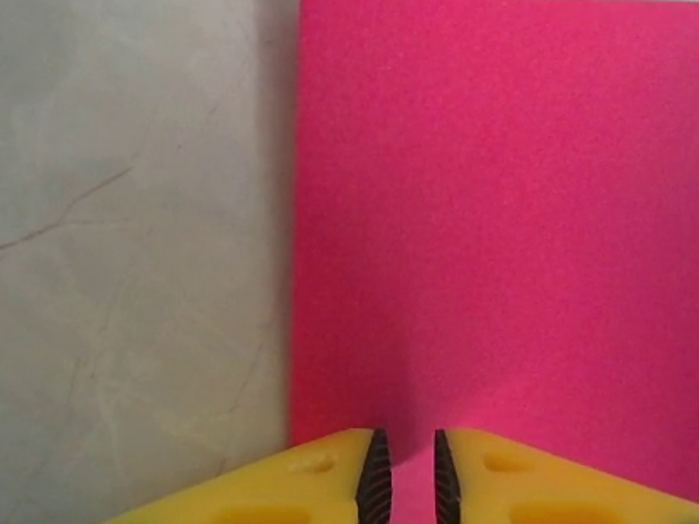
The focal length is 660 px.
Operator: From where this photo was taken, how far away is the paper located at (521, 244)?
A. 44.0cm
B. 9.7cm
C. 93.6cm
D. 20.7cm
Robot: B
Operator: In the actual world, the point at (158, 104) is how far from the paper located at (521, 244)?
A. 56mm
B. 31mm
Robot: A
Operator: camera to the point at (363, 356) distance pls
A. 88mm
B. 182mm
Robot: A
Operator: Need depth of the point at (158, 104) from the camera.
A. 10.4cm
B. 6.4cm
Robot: B
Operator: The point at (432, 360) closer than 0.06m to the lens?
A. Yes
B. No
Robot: B
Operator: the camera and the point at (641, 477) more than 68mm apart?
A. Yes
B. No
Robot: A
